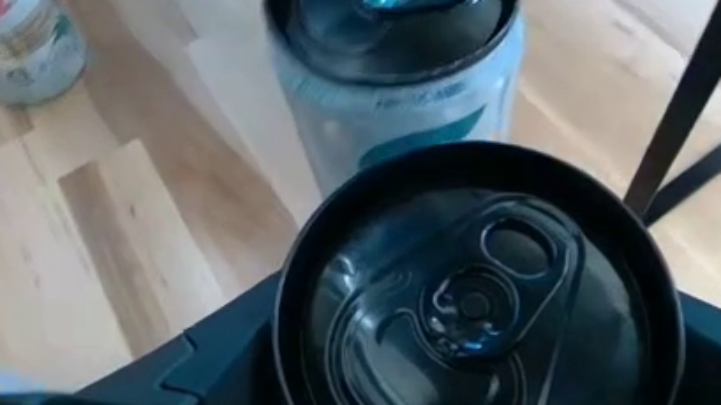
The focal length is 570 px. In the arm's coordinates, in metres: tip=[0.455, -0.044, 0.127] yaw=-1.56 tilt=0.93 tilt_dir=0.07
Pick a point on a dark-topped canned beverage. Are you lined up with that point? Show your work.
Dark-topped canned beverage: at (476, 309)
Going straight down, the gripper lands at: (478, 290)
Offset right in the image ≈ -0.001 m
Offset up in the image ≈ -0.013 m
Image right, in the arm's axes = (cos(yaw), sin(yaw)) = (cos(-1.56), sin(-1.56)) = (0.011, -1.000)
Image up, in the arm's axes = (-sin(yaw), cos(yaw)) = (1.000, 0.011)
Move = offset right * image right + offset up * image up = -0.001 * (0.011, -1.000) + (-0.013) * (1.000, 0.011) = (-0.013, 0.001) m
Goal = tip + move = (0.455, -0.044) + (-0.013, 0.001) = (0.442, -0.043) m
Length of the move = sqrt((-0.013)^2 + 0.001^2) = 0.013 m
Lined up (within 0.02 m)? 0.013 < 0.02, so yes
